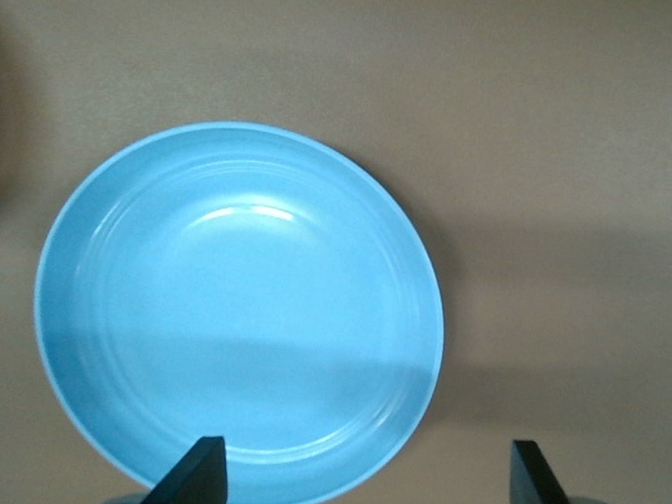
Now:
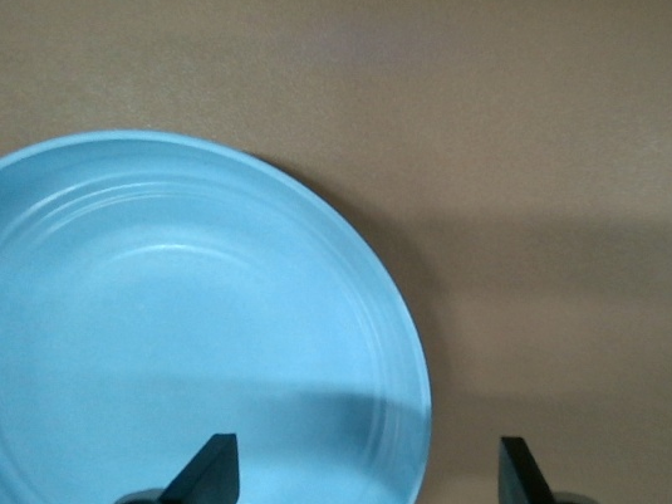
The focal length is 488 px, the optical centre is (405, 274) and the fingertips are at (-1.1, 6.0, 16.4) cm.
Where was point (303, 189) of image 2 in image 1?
[357, 168]
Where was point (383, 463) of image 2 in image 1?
[394, 406]
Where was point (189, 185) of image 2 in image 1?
[265, 163]
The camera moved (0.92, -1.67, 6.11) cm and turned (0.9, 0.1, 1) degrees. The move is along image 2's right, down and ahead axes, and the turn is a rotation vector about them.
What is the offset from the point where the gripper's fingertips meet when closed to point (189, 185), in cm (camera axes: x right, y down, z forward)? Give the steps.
Match in image 1: (265, 163)
Lens distortion: small
Corrected for the turn = (265, 163) rotated by (-0.9, -0.1, -1) degrees = (263, 173)
Disparity in x = 263 - 189 = 74 px
Pixels from centre = 263 - 405 = -142 px
Depth = (focal length * move right - pixels from centre * move ahead) / disparity = (488 * 0.92 - (-142) * 6.11) / 74 = (448.96 - (-867.62)) / 74 = 1316.58 / 74 = 17.8 cm
Right of the camera = (x - centre x) * depth / focal length = (189 - 405) * 17.8 / 488 = -7.9 cm
Down from the camera = (y - centre y) * depth / focal length = (185 - 274) * 17.8 / 488 = -3.2 cm
Offset = (right, down, depth) - fingertips = (-7.9, -3.2, 17.8) - (-1.1, 6.0, 16.4) = (-6.8, -9.2, 1.4) cm
Between the fingers? no
